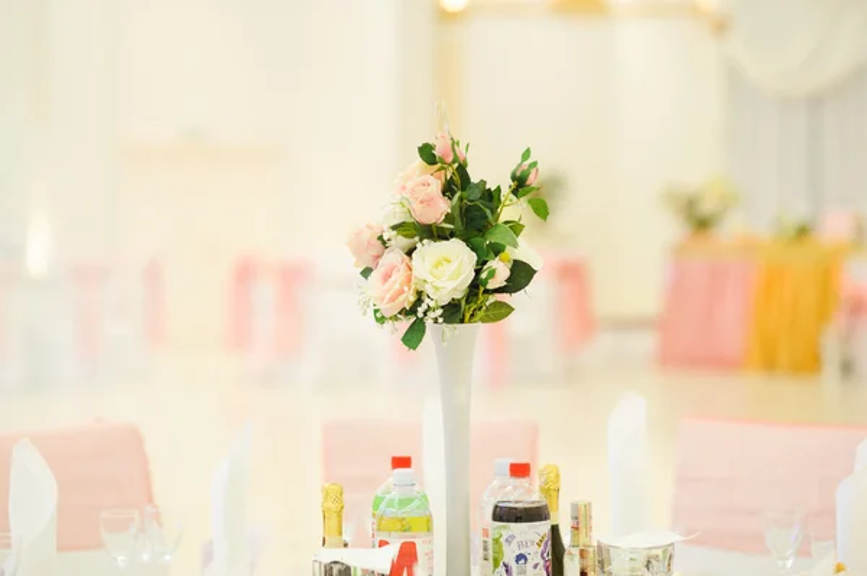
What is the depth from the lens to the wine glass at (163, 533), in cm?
204.1
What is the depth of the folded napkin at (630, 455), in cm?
220.9
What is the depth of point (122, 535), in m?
2.029
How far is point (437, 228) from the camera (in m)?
1.877
